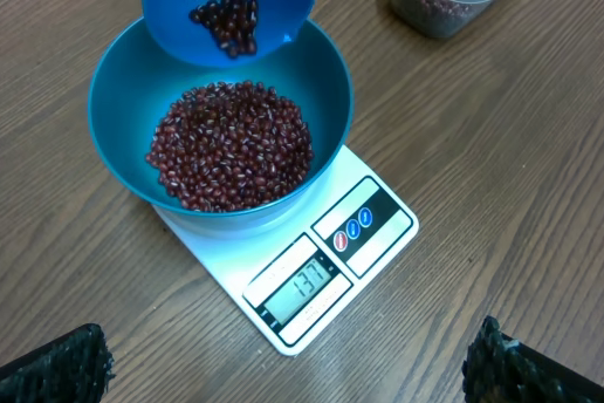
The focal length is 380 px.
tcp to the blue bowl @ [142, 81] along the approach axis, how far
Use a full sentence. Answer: The approach depth from the fingertips to the blue bowl @ [142, 81] is about 220 mm.
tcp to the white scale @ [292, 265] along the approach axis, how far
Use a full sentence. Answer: The approach depth from the fingertips to the white scale @ [292, 265] is about 173 mm.
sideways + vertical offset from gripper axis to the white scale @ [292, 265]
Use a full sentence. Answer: To center the white scale @ [292, 265] on the tool axis, the gripper moves 2 mm to the left and 92 mm down.
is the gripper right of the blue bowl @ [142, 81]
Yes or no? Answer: Yes
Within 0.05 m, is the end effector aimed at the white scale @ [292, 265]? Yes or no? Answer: No
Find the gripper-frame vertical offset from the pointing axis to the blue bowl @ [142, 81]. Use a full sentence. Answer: The TCP, moving up or down in gripper coordinates to center on the blue bowl @ [142, 81], needs to go 36 mm up.
